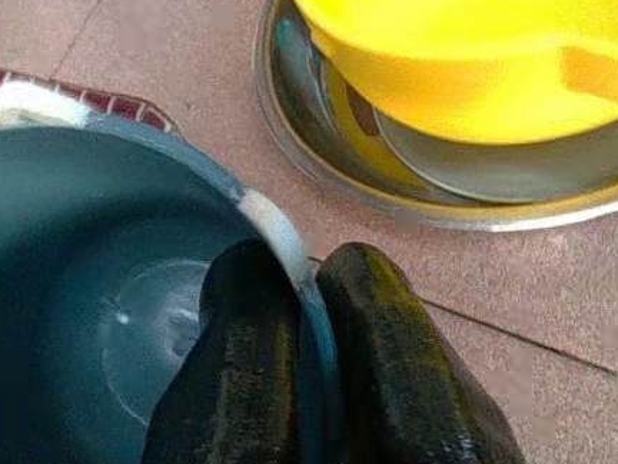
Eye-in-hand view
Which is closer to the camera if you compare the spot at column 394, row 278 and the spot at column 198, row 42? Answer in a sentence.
The spot at column 394, row 278 sits closer.
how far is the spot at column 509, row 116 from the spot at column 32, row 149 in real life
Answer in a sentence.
They're about 99 mm apart.
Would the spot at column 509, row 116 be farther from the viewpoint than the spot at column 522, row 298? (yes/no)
no
